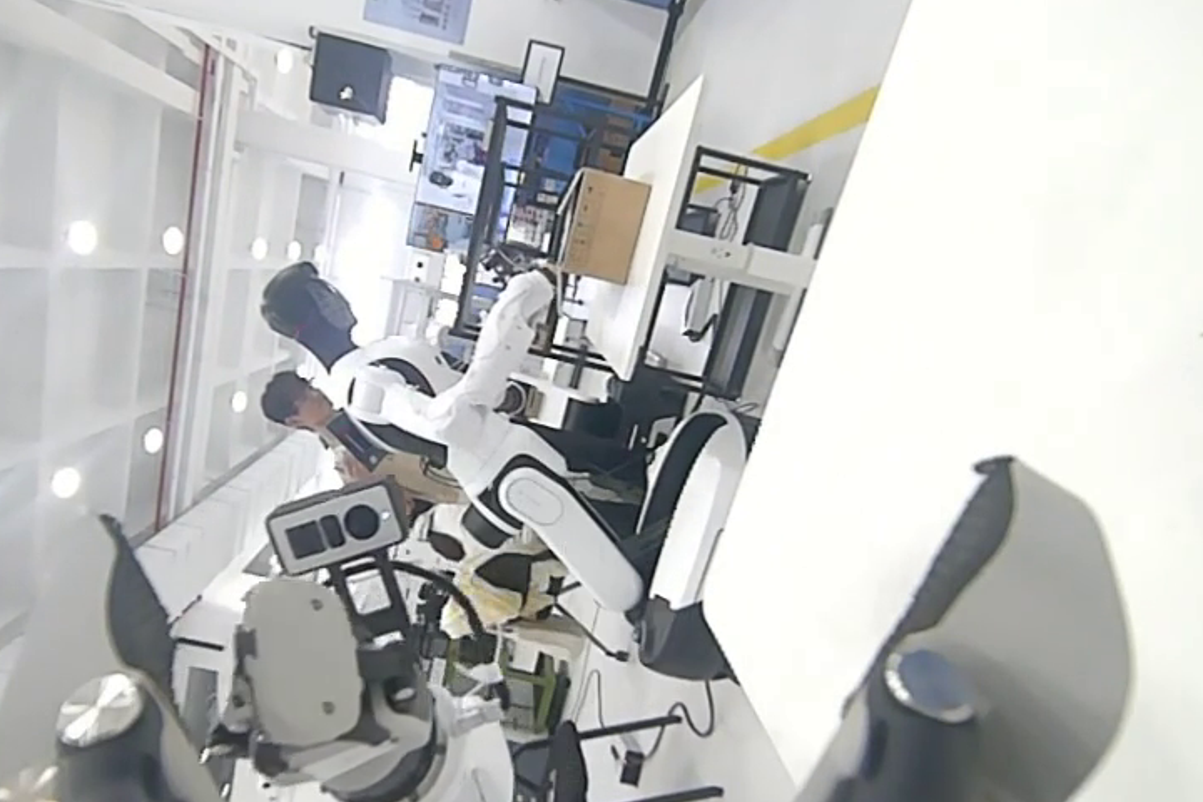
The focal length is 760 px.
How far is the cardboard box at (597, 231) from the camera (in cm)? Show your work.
Actual span ≈ 22.1 cm
Edge pixels: (587, 274), (612, 172)
Span in the image = √((612 - 587)² + (274 - 172)²) = 105 px
Depth = focal length · actual span / span in the image = 760 · 22.1 / 105 = 160.0 cm
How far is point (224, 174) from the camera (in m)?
5.39
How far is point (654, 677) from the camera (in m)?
3.19
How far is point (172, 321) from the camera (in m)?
5.52
